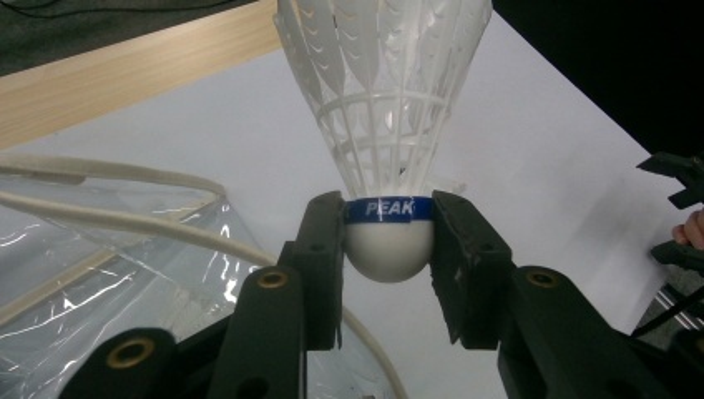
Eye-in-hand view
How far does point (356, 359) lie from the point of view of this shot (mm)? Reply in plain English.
Its depth is about 308 mm.

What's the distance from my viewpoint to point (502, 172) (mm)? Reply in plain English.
The depth is 434 mm.

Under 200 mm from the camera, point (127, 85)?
No.

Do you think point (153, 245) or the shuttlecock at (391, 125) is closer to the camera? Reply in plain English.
The shuttlecock at (391, 125) is in front.

